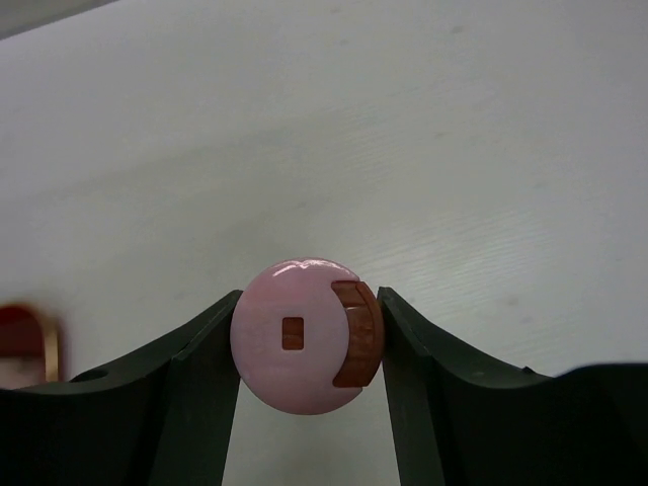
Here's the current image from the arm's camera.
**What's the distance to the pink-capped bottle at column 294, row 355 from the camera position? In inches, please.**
4.5in

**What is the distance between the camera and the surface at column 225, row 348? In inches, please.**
4.5in

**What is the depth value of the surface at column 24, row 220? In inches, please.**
11.9in

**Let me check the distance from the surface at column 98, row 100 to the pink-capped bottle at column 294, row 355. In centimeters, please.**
31.6cm

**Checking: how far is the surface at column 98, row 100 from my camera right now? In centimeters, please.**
32.5cm

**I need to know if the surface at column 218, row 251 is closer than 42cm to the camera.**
yes

